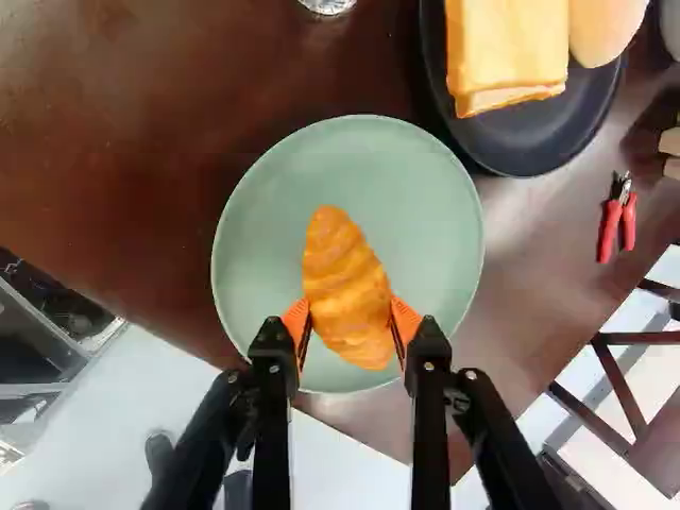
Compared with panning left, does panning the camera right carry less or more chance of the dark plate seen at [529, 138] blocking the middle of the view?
more

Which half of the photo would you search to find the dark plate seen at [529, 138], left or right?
right

